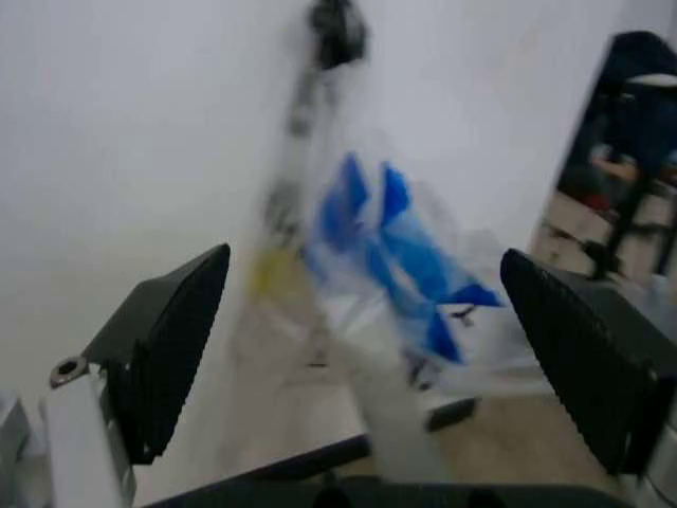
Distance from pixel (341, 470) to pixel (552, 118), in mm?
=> They're about 627 mm apart.
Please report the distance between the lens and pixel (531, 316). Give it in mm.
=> About 104 mm from the camera.
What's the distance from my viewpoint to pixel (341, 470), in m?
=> About 0.687 m.
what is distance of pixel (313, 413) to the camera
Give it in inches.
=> About 23.7 in.
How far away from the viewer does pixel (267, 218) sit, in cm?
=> I'd say 42.7 cm.
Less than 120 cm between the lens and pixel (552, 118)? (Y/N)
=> Y
